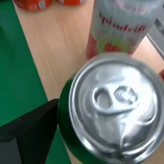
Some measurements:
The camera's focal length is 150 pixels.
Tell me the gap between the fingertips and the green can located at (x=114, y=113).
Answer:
37 mm
